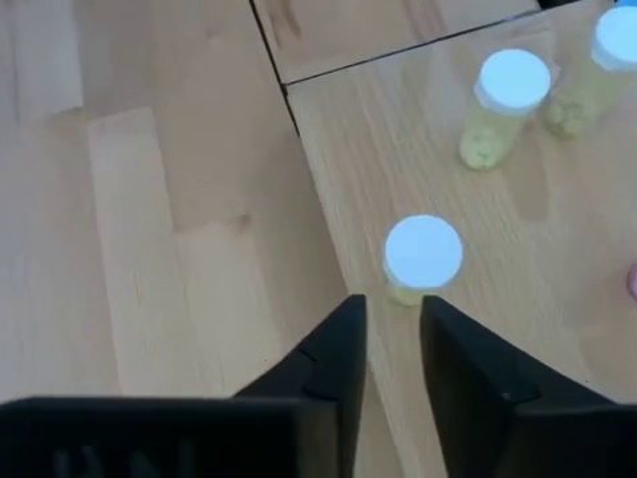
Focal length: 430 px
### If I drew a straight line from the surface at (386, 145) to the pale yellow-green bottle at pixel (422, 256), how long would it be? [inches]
around 3.9 inches

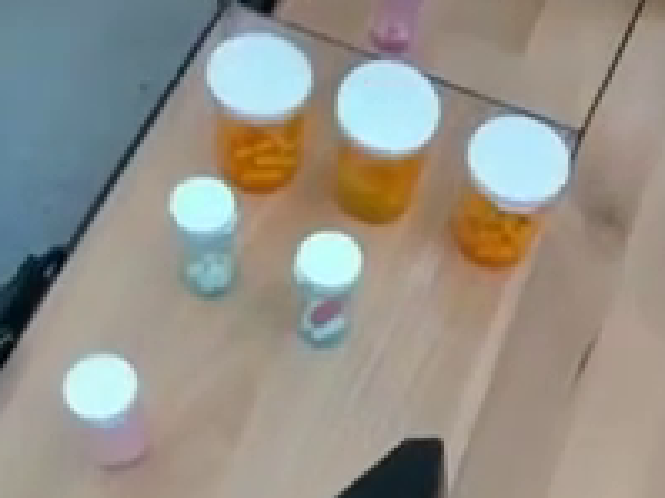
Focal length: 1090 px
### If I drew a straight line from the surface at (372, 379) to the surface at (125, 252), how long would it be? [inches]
around 5.0 inches

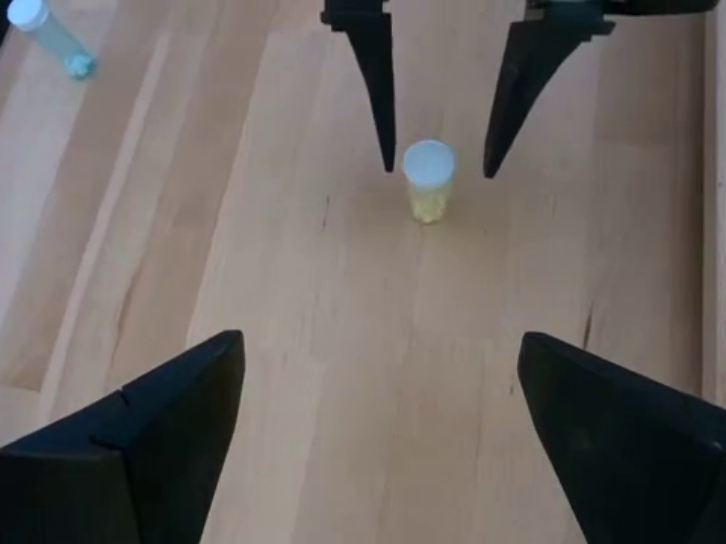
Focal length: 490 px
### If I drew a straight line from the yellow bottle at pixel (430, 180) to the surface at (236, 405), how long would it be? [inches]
around 7.0 inches

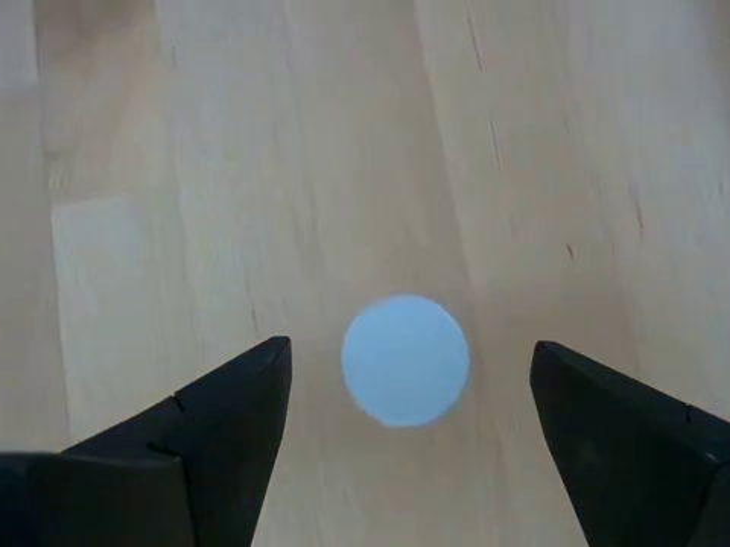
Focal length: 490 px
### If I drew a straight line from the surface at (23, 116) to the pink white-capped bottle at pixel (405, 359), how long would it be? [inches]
around 6.9 inches

